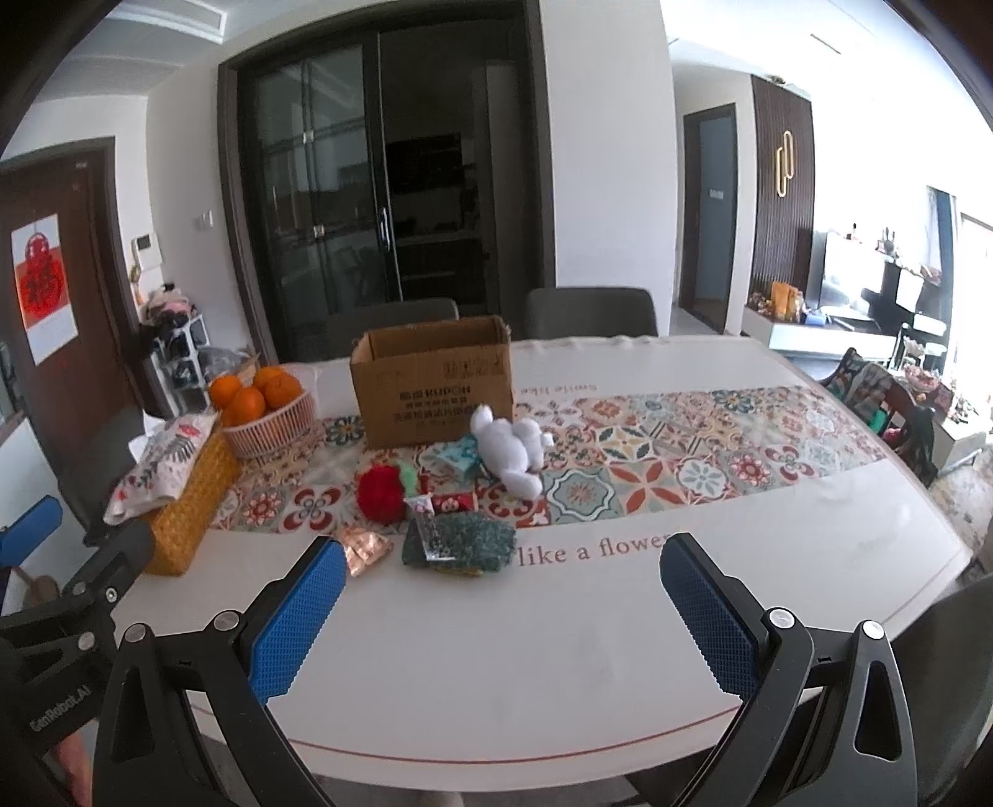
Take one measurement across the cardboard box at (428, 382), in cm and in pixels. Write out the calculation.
True size ≈ 22.7 cm
Endpoints: (355, 392), (510, 372)
Apparent size = sqrt((510 - 355)^2 + (392 - 372)^2) = 156 px
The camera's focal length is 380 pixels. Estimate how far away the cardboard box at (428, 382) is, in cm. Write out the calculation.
Depth = focal length * true size / apparent size = 380 * 22.7 / 156 = 55.3 cm
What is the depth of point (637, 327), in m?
0.97
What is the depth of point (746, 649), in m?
0.06
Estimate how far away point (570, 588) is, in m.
0.37
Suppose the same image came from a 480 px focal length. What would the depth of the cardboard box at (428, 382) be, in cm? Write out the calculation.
Depth = focal length * true size / apparent size = 480 * 22.7 / 156 = 69.8 cm
